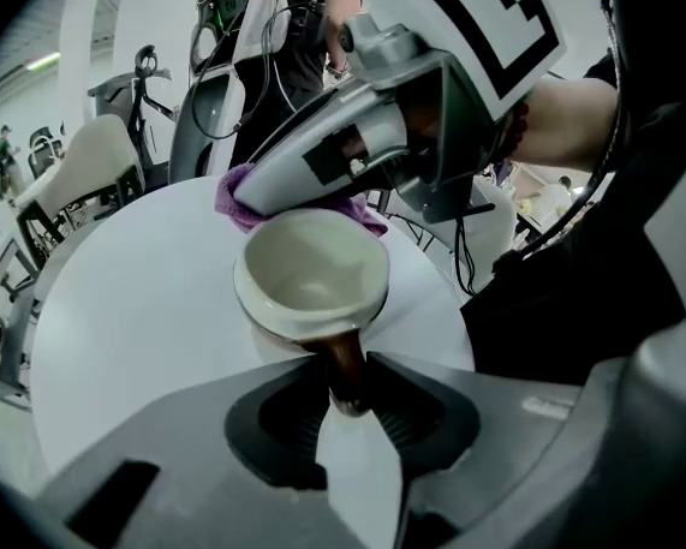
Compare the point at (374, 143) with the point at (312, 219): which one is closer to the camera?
point at (374, 143)

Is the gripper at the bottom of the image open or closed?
Closed on a brown handle.

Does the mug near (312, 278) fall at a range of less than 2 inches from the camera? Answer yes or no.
No.

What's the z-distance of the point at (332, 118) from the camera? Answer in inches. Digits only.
2.6

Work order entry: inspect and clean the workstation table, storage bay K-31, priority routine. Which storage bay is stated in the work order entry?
The stated storage bay is K-31.

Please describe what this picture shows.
A gripper holds a cream-coloured ceramic vessel by its brown handle above a round white table, while a second gripper device holds a purple cloth against it.

